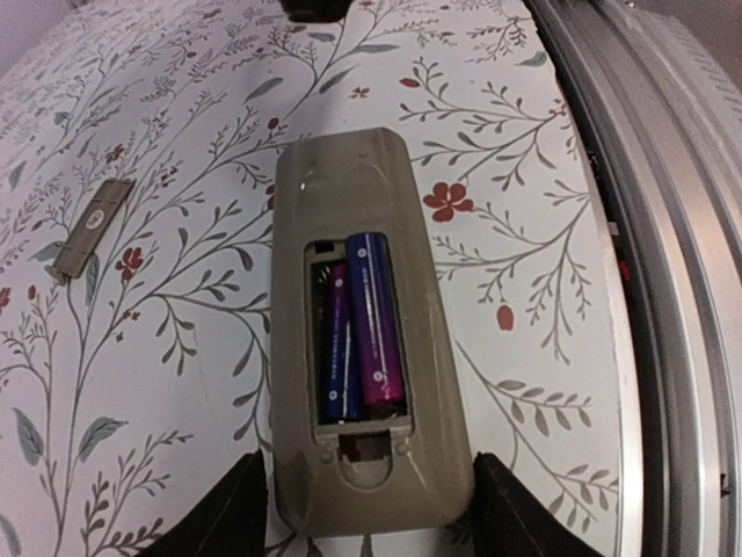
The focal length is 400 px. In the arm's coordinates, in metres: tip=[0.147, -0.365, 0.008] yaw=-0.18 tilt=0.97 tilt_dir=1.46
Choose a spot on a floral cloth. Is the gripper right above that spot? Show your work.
Floral cloth: at (135, 366)
Going straight down, the gripper lands at: (368, 473)
Offset right in the image ≈ -0.085 m
Offset up in the image ≈ 0.030 m
Image right, in the arm's axes = (cos(yaw), sin(yaw)) = (cos(-0.18), sin(-0.18)) = (0.984, -0.179)
Image up, in the arm's axes = (-sin(yaw), cos(yaw)) = (0.179, 0.984)
Move = offset right · image right + offset up · image up = -0.085 · (0.984, -0.179) + 0.030 · (0.179, 0.984) = (-0.078, 0.045) m
Goal = tip + move = (0.147, -0.365) + (-0.078, 0.045) = (0.069, -0.320) m
Distance to move = √((-0.078)² + 0.045²) = 0.090 m
Lined up (within 0.02 m)? 0.090 ≥ 0.02, so no
